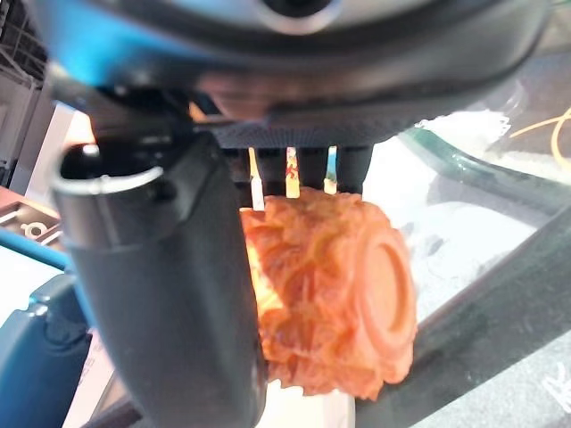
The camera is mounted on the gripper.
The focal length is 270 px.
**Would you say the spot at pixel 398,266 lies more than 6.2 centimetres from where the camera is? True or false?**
True

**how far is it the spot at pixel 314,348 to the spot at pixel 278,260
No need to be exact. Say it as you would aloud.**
Three centimetres

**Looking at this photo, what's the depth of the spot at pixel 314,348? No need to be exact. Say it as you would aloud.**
Nine centimetres

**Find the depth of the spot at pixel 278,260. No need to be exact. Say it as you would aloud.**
Ten centimetres

